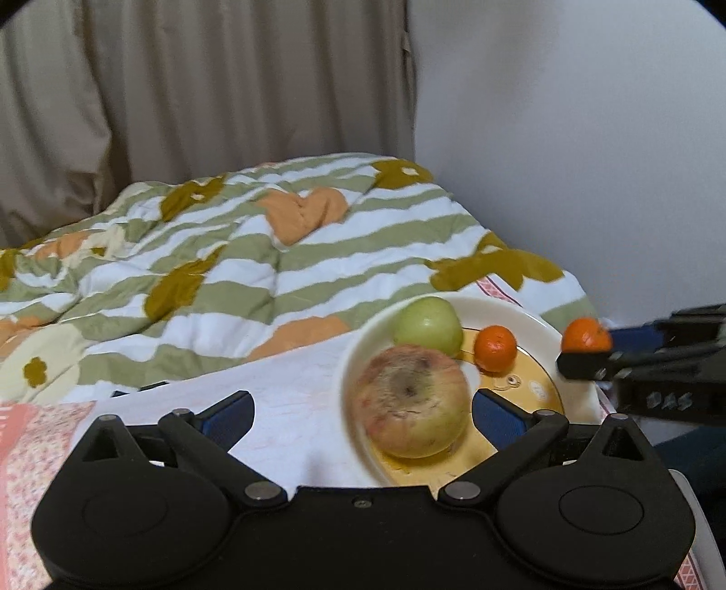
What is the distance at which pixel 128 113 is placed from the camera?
2.598 ft

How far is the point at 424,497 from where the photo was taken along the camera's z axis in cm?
6.1

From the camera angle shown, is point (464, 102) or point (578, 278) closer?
point (578, 278)

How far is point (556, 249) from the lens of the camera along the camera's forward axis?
746 mm

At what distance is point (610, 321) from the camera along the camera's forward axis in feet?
2.06

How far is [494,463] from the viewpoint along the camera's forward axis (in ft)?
0.23

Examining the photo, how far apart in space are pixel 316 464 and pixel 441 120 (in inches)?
43.60

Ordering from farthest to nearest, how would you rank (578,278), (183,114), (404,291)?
(183,114)
(578,278)
(404,291)

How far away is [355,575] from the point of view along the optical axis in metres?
0.04

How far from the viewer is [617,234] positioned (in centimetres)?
55.4

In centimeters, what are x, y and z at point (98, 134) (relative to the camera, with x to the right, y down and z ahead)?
(-85.8, -58.8, 72.1)

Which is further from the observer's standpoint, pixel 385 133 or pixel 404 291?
pixel 385 133

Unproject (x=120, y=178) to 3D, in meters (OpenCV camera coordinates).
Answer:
(-0.899, -0.512, 0.941)

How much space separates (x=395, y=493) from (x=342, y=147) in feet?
4.65

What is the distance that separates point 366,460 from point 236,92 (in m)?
1.24

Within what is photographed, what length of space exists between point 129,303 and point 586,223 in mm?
1002

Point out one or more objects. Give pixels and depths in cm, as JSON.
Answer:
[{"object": "large blotchy red-yellow apple", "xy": [410, 401], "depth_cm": 18.8}, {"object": "green-and-white striped quilt", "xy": [254, 253], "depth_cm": 64.0}, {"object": "small orange mandarin", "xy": [495, 347], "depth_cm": 25.1}, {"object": "smooth green apple", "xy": [429, 325], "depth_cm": 24.8}]

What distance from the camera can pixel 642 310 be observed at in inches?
21.19
